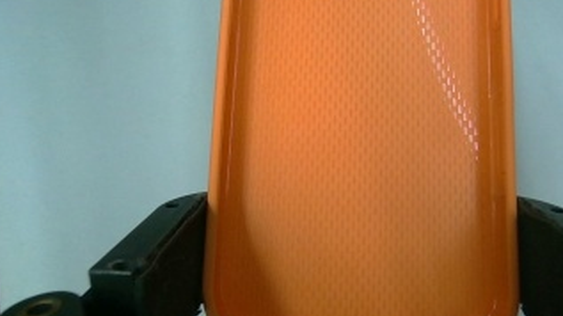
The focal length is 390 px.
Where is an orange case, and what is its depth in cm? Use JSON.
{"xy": [359, 261], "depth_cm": 8.7}
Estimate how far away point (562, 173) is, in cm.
17.1
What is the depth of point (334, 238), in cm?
8.8
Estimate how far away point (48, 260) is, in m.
0.163
